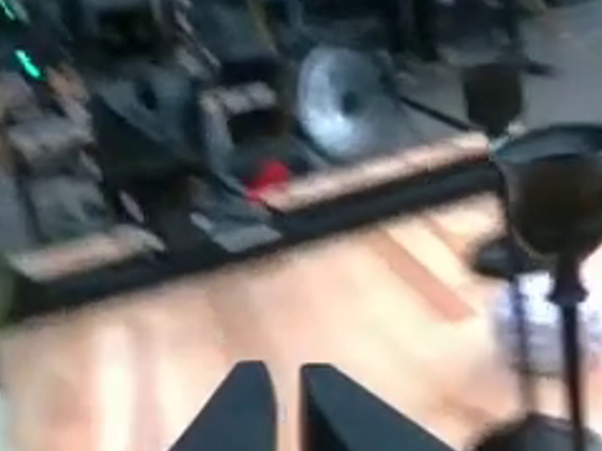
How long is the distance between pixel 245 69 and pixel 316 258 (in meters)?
0.210

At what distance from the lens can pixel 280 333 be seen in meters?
0.595

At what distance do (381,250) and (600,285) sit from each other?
0.189 metres

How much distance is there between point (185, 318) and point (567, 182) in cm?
47.2

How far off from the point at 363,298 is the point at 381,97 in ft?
10.016

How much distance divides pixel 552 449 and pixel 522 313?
0.090 metres

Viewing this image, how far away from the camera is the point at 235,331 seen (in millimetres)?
613

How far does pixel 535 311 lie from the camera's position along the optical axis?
477 mm

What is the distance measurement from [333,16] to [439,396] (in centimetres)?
418.7

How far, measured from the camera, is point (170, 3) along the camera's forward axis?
0.542m

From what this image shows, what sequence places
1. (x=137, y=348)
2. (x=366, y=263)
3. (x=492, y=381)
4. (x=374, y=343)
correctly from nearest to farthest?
(x=492, y=381)
(x=374, y=343)
(x=137, y=348)
(x=366, y=263)

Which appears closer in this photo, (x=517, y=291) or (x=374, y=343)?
(x=517, y=291)

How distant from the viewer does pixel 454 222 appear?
2.363ft

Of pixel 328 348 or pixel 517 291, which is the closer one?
pixel 517 291

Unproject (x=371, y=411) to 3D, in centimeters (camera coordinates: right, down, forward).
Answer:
(0.7, 2.0, 8.9)

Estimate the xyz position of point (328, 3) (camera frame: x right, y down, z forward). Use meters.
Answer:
(0.129, -1.132, 4.302)

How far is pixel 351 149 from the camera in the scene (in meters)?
3.516

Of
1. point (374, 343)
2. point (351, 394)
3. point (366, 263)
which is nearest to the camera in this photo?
point (351, 394)

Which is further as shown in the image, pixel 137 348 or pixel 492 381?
pixel 137 348

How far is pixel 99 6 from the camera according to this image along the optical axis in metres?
0.548

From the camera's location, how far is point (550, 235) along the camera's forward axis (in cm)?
21.8

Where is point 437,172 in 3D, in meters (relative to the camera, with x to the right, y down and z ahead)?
(0.128, -0.050, 0.807)

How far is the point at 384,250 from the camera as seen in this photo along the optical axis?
698 mm
